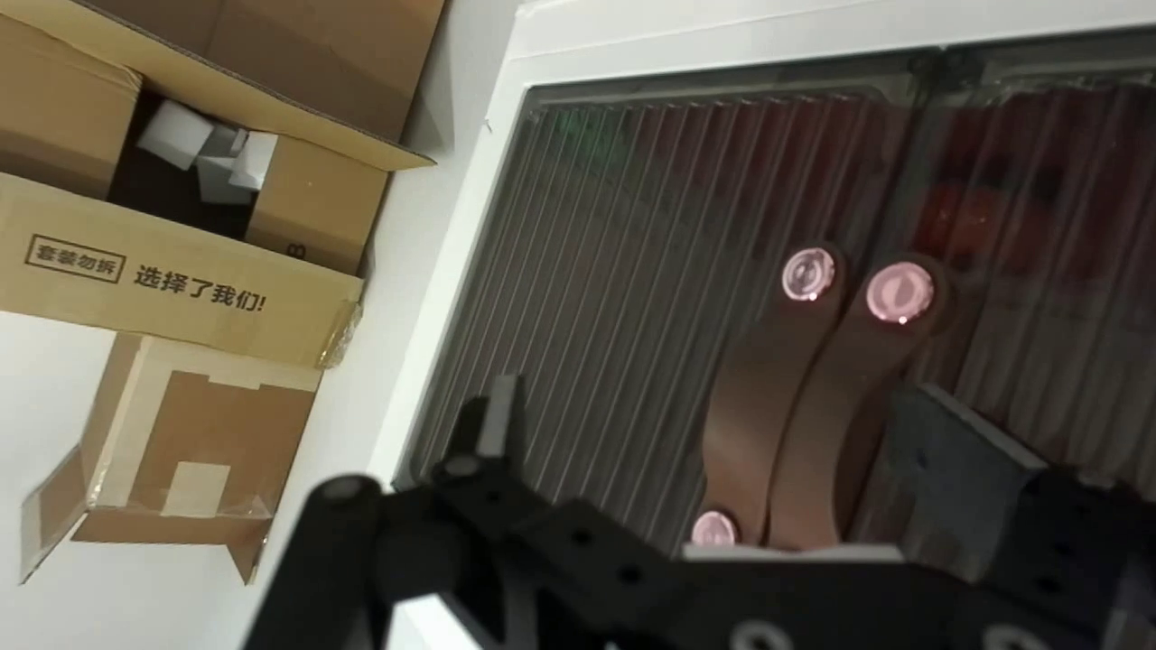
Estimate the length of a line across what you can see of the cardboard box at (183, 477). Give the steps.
Real span: about 35.9 cm
Endpoints: (68, 454), (279, 497)
Span in the image = sqrt((279 - 68)^2 + (497 - 454)^2) = 215 px
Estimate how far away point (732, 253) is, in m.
0.19
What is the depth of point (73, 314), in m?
0.85
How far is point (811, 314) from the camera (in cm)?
16.4
